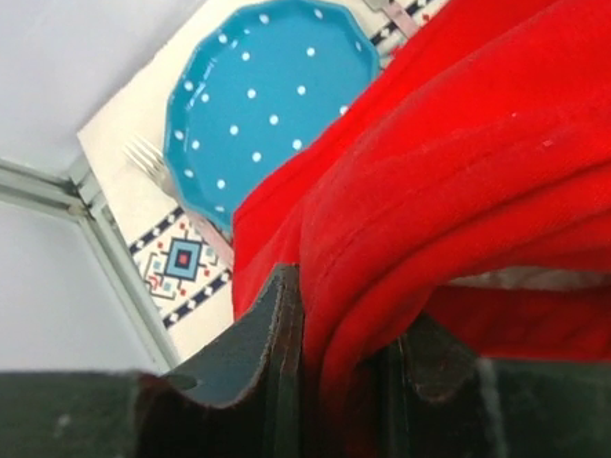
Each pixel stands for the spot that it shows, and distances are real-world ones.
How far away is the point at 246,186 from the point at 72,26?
20.5 centimetres

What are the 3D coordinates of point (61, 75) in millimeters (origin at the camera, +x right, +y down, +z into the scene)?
(-217, -138, 499)

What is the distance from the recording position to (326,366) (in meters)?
0.095

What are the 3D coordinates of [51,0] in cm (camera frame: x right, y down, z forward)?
(-20.3, -18.3, 44.6)

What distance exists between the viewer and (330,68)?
1.389 ft

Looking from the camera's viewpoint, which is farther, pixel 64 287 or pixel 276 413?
pixel 64 287

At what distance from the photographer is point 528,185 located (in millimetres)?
80

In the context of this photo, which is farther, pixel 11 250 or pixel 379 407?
pixel 11 250

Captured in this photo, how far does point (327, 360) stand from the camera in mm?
95

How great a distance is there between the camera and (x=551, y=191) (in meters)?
0.080

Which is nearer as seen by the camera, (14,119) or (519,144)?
(519,144)

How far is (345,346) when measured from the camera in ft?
0.304

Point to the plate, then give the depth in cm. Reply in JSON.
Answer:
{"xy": [272, 97], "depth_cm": 44.5}

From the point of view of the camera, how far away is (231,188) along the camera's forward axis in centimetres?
44.6

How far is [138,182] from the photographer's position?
0.507 metres

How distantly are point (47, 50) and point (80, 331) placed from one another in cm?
23.9

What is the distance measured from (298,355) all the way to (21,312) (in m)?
0.390

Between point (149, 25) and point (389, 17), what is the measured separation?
0.228 m
